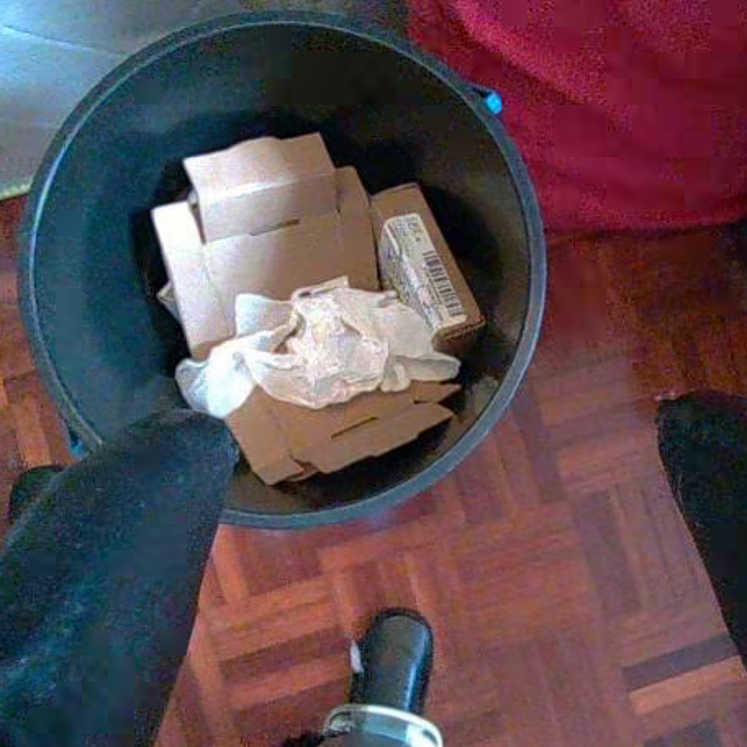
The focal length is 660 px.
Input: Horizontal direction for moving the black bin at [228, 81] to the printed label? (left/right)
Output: right
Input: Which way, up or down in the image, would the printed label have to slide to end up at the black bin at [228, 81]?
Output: up
